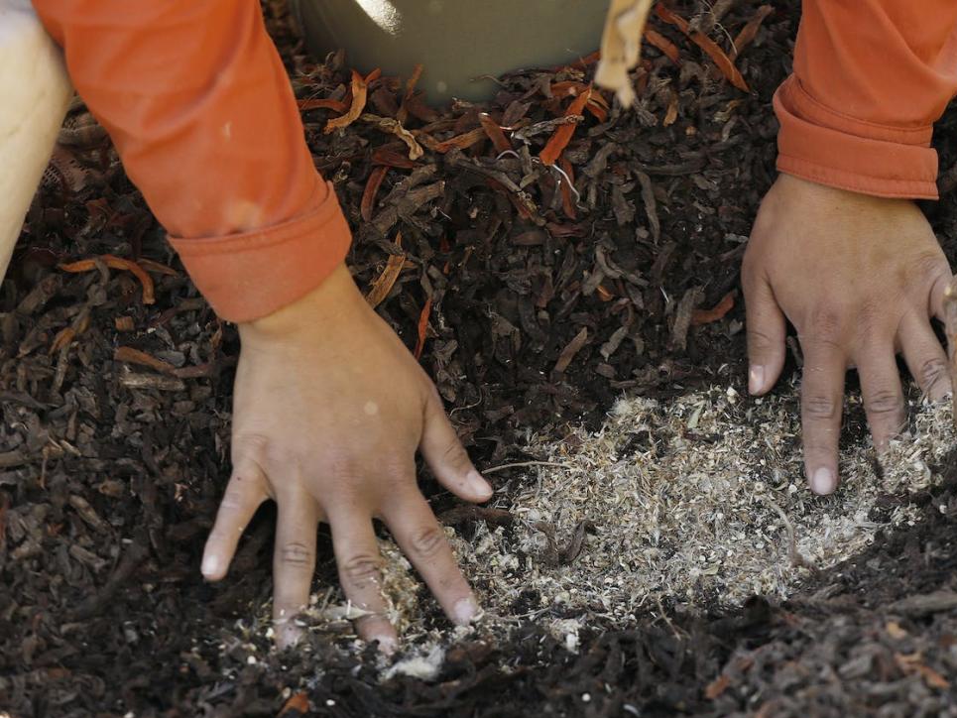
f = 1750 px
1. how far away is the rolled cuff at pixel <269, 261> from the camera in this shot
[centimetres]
84.0
